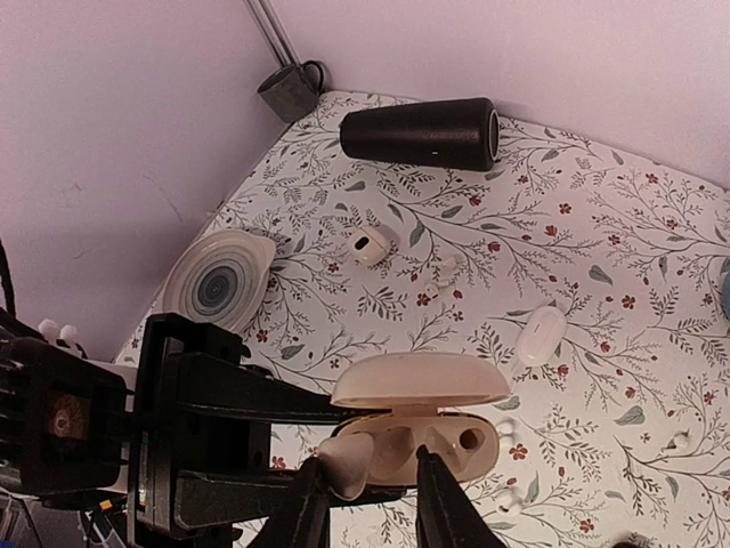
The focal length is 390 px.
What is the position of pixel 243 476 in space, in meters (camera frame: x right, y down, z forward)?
(-0.041, 0.069, 0.114)

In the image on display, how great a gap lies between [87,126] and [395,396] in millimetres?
594

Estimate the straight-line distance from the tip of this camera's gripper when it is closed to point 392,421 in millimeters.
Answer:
19

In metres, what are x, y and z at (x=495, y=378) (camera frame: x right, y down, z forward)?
(0.038, 0.031, 0.107)

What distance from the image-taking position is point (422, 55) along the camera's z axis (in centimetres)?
52.7

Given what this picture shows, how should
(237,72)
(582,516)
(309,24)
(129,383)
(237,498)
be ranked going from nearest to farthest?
1. (237,498)
2. (129,383)
3. (582,516)
4. (309,24)
5. (237,72)

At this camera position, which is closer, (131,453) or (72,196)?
(131,453)

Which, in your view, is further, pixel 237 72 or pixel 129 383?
pixel 237 72

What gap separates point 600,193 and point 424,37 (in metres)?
0.330

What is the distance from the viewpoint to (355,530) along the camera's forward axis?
1.086ft

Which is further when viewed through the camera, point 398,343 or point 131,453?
point 398,343

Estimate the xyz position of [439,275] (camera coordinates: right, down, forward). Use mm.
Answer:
(85, 4, 446)

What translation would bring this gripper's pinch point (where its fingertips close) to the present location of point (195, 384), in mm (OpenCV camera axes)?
(-62, -12, 33)

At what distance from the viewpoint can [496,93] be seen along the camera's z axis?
514 millimetres

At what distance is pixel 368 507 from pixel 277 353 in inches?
8.36

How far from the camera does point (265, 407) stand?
125mm

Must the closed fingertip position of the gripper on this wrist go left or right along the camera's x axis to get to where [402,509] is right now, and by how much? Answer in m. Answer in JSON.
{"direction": "right", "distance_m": 0.034}

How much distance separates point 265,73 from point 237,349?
66.0 cm

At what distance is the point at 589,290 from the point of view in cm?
37.9

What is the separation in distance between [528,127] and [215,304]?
523 millimetres

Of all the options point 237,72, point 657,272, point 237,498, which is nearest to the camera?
point 237,498

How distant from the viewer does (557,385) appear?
345 mm

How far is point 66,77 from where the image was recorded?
0.385 metres

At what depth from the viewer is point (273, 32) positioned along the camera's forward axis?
61.9cm

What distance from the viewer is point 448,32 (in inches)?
18.34

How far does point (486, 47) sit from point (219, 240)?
482 millimetres

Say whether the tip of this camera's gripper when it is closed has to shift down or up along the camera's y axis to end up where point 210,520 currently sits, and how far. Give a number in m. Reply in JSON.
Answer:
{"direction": "down", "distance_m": 0.032}
